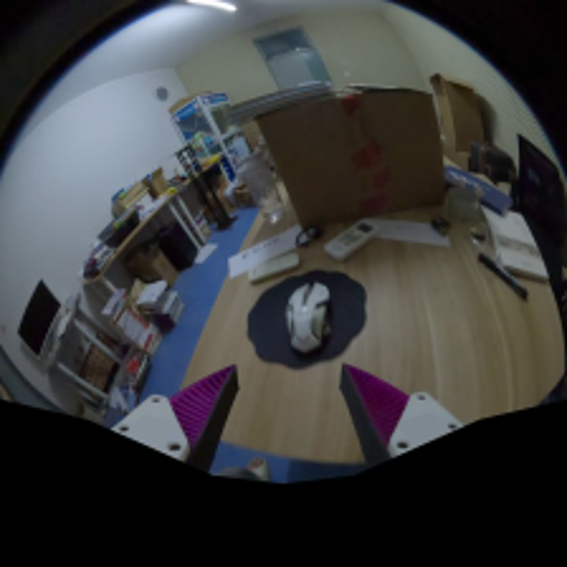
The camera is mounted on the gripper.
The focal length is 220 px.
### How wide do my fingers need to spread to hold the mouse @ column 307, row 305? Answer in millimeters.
I'd say 61 millimeters.

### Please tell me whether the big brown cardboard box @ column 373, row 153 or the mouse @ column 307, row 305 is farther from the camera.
The big brown cardboard box sits farther back.

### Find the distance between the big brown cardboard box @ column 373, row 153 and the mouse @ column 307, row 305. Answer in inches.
Close to 14.1 inches.

